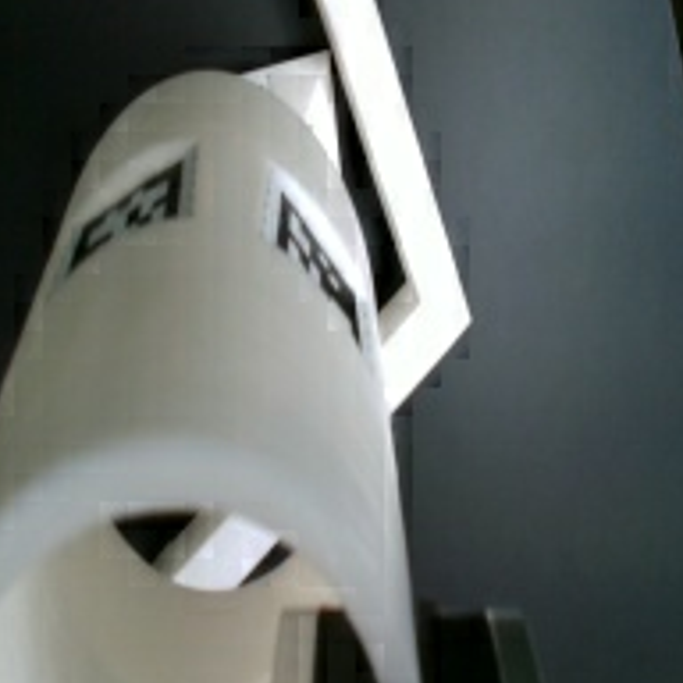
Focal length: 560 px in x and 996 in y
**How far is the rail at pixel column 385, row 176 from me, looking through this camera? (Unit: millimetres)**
That's 264 mm.

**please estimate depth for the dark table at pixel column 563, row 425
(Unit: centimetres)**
32.8 cm, roughly.

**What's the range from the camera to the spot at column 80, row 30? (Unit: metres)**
0.267 m or so.

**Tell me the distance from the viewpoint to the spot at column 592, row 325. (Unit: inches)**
Roughly 12.6 in from the viewpoint.

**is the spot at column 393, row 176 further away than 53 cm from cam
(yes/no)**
no

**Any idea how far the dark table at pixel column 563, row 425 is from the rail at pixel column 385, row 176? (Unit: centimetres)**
~14.6 cm

